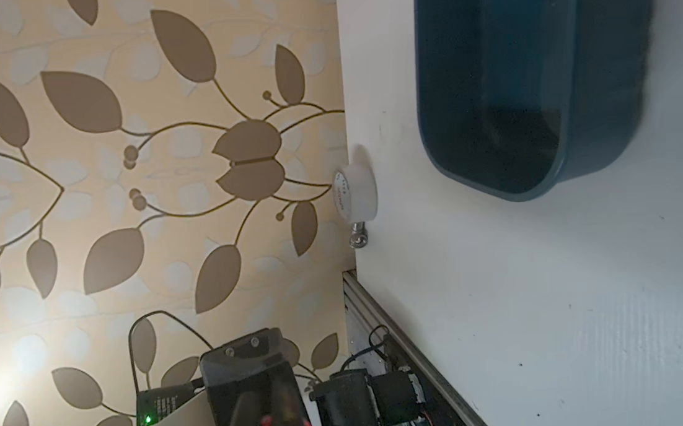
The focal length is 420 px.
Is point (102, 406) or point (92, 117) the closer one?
point (92, 117)

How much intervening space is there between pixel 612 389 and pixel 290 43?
0.672m

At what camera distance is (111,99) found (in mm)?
701

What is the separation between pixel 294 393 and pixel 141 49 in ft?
2.093

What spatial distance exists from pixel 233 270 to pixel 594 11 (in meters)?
0.748

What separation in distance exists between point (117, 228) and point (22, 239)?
7.17 inches

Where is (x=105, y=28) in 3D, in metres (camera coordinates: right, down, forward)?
(-0.426, -0.314, 0.668)

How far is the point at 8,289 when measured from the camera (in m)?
0.724

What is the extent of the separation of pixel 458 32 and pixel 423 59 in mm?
38

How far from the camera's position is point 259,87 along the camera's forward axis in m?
0.790

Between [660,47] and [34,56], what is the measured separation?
832mm

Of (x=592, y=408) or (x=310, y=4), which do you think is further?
(x=310, y=4)

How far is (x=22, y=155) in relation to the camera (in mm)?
672

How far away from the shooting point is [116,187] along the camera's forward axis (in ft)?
2.440

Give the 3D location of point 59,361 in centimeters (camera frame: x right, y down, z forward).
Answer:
(-58.8, 29.2, 79.6)

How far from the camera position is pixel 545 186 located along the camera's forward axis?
0.289 m

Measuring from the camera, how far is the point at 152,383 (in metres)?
0.873

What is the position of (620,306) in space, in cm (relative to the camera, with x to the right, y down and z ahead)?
(19.0, 5.9, 34.4)

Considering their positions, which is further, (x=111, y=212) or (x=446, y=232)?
(x=111, y=212)

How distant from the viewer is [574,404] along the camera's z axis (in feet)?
1.325

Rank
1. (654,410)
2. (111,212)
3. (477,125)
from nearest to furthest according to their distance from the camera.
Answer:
(654,410)
(477,125)
(111,212)

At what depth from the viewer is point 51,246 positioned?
0.731 metres

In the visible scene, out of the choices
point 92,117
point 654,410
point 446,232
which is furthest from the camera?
point 92,117
